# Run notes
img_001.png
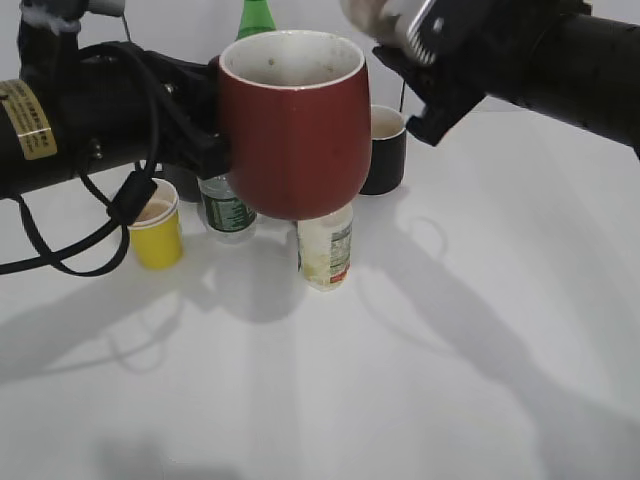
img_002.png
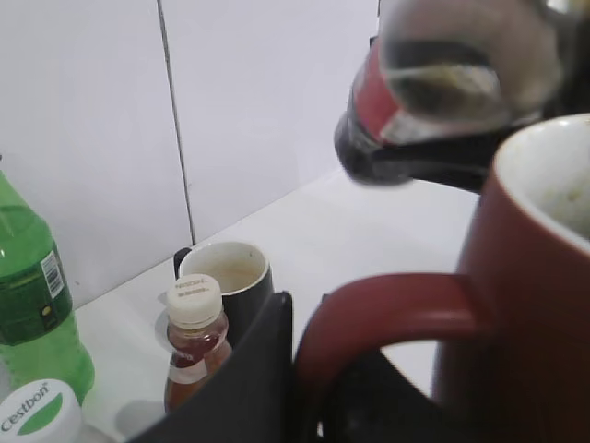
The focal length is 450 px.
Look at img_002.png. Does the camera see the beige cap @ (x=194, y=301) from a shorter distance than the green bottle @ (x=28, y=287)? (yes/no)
Yes.
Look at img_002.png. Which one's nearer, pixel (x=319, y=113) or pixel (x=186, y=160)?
Pixel (x=186, y=160) is nearer.
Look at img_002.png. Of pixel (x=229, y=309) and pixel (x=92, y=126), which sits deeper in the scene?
pixel (x=92, y=126)
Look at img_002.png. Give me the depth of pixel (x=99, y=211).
It's about 18.9 inches away.
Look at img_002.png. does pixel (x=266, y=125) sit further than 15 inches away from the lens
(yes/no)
Yes.
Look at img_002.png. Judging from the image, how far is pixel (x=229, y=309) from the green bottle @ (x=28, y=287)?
Roughly 5.9 inches in a straight line.
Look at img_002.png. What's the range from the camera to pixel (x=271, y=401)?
It's 2.8 inches away.
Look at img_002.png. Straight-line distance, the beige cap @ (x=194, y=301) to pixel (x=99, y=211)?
Around 10.3 inches, point to point.
